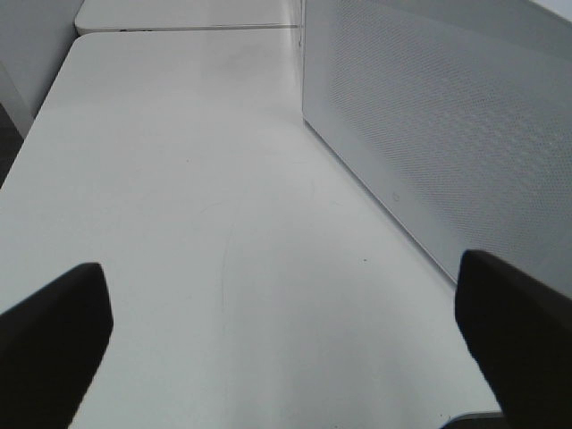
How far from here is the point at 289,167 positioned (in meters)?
0.50

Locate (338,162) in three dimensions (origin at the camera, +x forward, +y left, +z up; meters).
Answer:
(0.509, -0.062, 0.038)

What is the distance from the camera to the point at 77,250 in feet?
1.42

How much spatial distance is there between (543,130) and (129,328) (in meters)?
0.34

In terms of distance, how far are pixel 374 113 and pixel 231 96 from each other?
0.822ft

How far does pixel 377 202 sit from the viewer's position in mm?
468

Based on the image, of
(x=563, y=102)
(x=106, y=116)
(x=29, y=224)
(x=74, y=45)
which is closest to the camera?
(x=563, y=102)

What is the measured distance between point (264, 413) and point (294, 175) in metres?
0.25

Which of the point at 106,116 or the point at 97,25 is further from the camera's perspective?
the point at 97,25

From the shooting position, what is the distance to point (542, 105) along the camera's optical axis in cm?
25.3

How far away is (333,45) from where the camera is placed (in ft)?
1.38

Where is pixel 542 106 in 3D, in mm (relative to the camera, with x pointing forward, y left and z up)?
(253, -147, 50)

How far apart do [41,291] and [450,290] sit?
36.9 centimetres

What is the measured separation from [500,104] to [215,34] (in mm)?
521

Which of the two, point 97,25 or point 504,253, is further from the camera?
point 97,25

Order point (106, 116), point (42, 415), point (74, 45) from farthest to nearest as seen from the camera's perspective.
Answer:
point (74, 45), point (106, 116), point (42, 415)

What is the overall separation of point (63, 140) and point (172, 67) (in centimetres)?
18.8

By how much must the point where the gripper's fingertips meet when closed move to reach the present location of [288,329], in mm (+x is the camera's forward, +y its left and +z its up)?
(256, -3, -83)

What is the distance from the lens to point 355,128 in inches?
17.52

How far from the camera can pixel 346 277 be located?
40.9cm

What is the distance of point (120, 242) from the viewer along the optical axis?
0.44 metres

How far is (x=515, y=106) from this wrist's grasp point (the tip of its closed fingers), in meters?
0.22

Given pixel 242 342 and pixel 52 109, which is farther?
pixel 52 109

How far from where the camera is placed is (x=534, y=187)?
279 mm

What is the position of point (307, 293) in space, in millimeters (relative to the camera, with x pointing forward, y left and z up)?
(399, -20, -89)

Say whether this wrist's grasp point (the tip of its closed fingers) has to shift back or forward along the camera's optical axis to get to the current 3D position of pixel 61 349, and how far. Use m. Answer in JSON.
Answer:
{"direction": "back", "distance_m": 0.024}

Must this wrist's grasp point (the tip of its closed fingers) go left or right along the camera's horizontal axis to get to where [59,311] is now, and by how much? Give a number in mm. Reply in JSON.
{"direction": "left", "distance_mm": 48}
